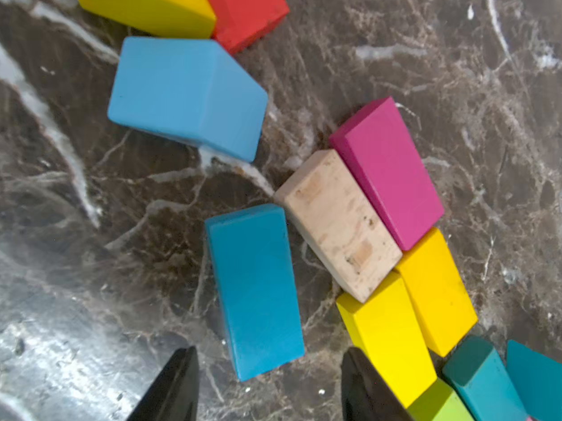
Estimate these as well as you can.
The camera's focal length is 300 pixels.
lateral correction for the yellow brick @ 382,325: right
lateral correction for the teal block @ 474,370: right
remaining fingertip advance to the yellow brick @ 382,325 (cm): 3
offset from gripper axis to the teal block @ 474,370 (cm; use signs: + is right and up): [11, -7]
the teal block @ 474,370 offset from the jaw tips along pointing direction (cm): 4
